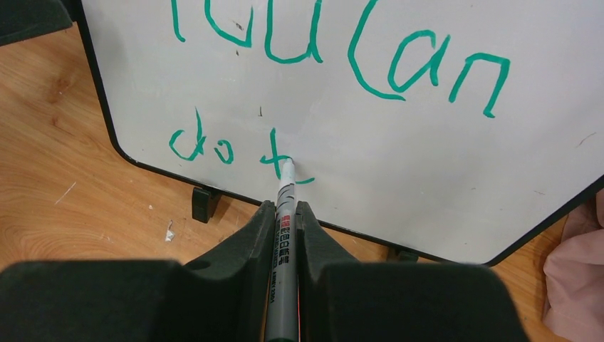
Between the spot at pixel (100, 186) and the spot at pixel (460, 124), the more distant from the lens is the spot at pixel (100, 186).
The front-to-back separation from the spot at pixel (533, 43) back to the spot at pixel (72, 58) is 0.15 meters.
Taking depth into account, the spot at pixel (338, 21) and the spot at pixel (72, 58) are 0.27 meters apart.
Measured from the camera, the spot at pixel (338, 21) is 0.14 meters away.
